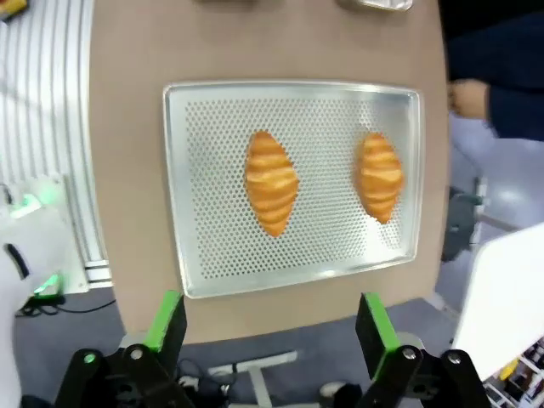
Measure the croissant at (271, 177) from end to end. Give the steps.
Real size ≈ 13.5 cm
Opposite edges: (271, 136), (271, 235)
Apparent size = 235 - 136 = 99 px
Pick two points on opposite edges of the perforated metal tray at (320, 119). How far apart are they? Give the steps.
Real size ≈ 30.9 cm
Opposite edges: (289, 80), (305, 281)
Apparent size = √((305 - 289)² + (281 - 80)²) = 202 px
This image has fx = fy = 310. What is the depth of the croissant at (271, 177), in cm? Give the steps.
Depth = focal length · real size / apparent size = 310 · 13.5 / 99 = 42.3 cm
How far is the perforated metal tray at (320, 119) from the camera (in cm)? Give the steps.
Depth = focal length · real size / apparent size = 310 · 30.9 / 202 = 47.4 cm
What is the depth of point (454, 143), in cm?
157.4
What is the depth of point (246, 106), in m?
0.408
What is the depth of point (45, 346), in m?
1.290
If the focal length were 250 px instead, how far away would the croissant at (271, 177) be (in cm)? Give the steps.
Depth = focal length · real size / apparent size = 250 · 13.5 / 99 = 34.1 cm
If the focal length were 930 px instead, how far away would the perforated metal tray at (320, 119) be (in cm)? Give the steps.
Depth = focal length · real size / apparent size = 930 · 30.9 / 202 = 142.3 cm
